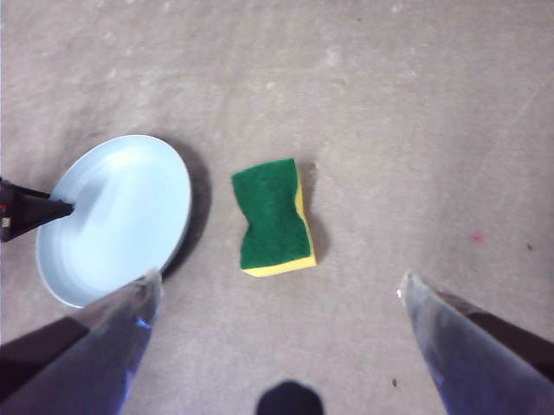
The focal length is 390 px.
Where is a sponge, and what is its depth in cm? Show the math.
Position in the image: (278, 245)
Edges: (259, 165), (280, 272)
Span in pixels = sqrt((280 - 259)**2 + (272 - 165)**2) = 109 px
True span ~ 10.3 cm
Depth = focal length * true span / span in pixels = 390 * 10.3 / 109 = 36.9 cm
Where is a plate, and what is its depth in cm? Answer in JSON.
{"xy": [127, 188], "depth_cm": 46.3}
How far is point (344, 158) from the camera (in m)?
0.386
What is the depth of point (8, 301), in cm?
46.7
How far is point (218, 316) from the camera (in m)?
0.372
